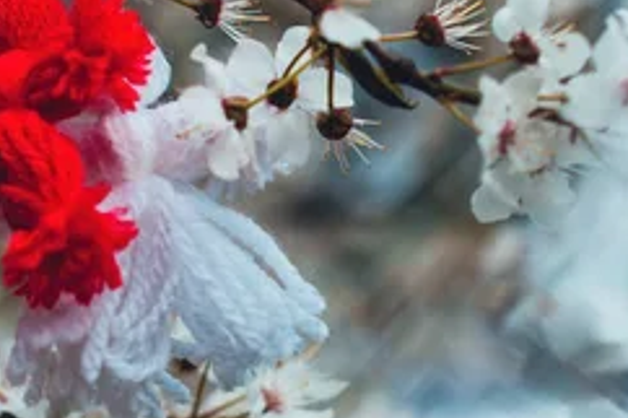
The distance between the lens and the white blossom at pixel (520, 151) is 256 mm.
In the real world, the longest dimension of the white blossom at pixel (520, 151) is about 24 mm.
